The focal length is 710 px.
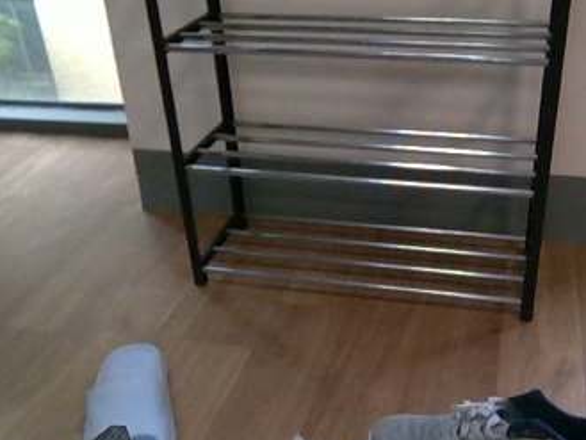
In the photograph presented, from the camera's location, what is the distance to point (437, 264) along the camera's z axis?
3.599 ft

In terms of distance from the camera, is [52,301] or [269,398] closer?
[269,398]

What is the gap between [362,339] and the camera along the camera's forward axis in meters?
0.935

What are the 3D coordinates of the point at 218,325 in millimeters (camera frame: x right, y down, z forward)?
(-102, 147, 989)

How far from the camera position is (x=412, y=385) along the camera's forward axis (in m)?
0.846

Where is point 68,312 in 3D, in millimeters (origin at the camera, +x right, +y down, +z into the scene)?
(-319, 135, 1047)

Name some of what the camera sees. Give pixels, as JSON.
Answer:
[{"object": "shoe rack", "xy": [360, 88]}]

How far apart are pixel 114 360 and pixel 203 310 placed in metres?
0.179

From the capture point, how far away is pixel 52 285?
1117 millimetres

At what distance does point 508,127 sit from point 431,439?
1.880 feet

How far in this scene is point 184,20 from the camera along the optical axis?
3.774 ft

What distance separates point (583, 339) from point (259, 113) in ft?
2.057

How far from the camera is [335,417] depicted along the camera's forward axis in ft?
2.650

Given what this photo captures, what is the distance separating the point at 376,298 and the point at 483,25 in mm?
410

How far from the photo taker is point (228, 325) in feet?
3.238

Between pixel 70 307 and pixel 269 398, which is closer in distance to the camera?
pixel 269 398

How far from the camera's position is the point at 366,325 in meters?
0.963
